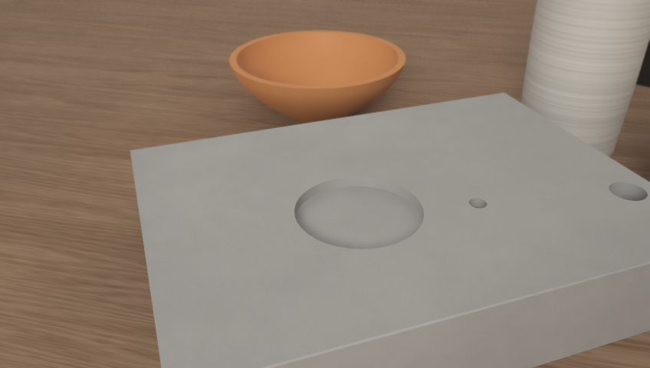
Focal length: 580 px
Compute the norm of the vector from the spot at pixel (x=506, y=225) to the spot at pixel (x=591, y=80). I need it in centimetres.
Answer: 14.4
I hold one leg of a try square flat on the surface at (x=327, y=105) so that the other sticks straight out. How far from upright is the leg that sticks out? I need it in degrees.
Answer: 52
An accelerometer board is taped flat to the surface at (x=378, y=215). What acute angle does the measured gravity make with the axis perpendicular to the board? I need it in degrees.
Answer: 0
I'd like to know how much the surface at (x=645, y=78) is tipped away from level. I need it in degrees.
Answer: 79
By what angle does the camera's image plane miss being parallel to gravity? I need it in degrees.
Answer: 31
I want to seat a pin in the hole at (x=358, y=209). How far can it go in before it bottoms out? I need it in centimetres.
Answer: 0.5
